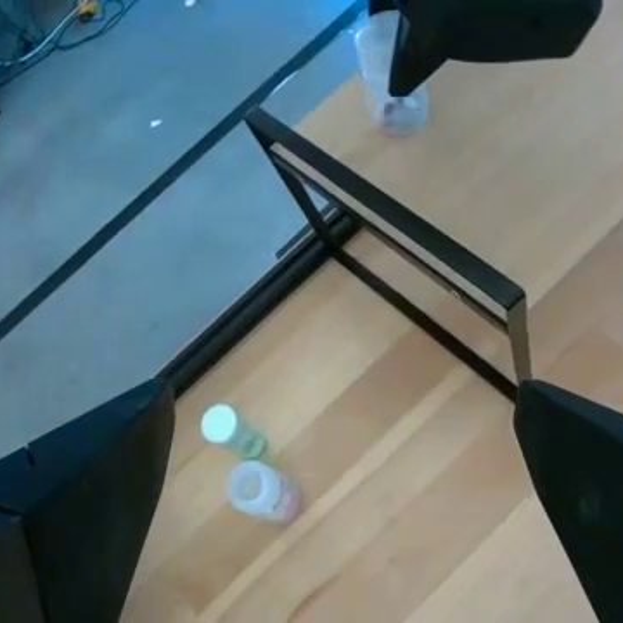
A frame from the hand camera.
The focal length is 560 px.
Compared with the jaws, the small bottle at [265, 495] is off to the left.
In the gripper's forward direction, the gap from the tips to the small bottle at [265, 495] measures 20 centimeters.
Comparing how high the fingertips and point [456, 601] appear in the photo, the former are higher.
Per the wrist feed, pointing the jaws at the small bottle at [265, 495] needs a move down.
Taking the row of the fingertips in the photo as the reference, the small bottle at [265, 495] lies below it.
